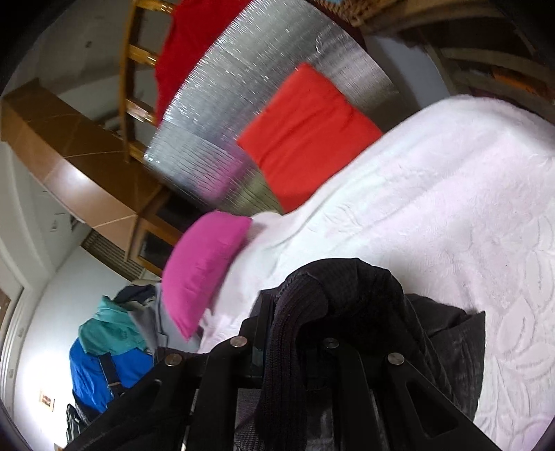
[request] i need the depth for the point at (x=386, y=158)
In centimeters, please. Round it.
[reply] about 37 centimeters
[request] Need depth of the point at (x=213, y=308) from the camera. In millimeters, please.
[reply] about 607 millimeters
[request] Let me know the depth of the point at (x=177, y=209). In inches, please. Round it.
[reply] about 35 inches
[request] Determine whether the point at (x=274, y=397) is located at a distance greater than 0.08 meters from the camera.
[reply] no
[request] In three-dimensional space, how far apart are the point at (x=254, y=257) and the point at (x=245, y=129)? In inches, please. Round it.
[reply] about 19 inches
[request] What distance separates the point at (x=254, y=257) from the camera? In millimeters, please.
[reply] about 542 millimeters
